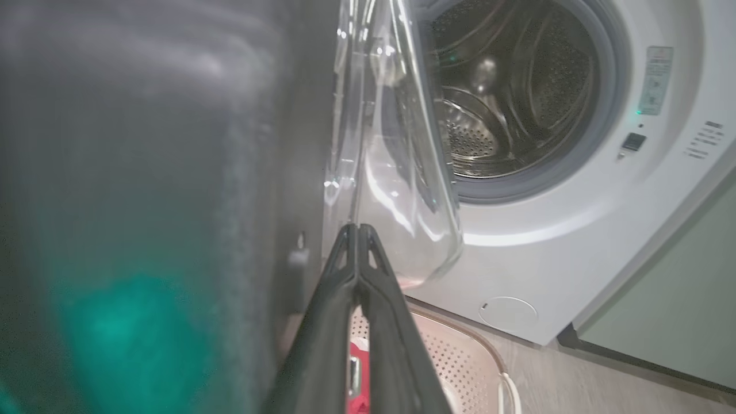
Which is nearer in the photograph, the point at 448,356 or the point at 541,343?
the point at 448,356

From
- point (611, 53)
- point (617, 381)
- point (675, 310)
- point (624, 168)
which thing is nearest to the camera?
point (611, 53)

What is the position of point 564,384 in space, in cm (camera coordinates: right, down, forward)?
(40.8, 38.5, 56.3)

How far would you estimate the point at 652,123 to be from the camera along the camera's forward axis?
343 millimetres

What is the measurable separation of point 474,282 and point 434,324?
0.136m

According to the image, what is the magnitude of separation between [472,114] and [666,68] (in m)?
0.225

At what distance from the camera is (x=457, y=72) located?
0.408 meters

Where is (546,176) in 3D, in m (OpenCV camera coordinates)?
(0.273, -0.034, 0.427)

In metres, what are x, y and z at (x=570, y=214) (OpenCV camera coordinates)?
(0.319, 0.024, 0.439)

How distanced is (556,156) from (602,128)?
2.51 inches

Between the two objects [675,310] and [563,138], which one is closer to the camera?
[563,138]

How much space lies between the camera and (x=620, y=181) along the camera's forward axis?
1.278 ft

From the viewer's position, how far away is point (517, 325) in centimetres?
59.1

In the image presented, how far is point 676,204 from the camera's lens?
1.193 ft

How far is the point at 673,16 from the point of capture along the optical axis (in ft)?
0.920

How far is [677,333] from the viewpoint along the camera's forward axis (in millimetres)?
472

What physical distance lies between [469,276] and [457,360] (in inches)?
6.02

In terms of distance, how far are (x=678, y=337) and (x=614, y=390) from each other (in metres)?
0.180

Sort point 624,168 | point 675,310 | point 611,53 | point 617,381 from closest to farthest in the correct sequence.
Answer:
1. point 611,53
2. point 624,168
3. point 675,310
4. point 617,381

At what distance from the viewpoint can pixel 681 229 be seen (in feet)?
1.283

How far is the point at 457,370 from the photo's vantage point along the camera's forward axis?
0.500 m

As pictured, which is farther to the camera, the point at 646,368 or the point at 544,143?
the point at 646,368

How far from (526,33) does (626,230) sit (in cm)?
32.0
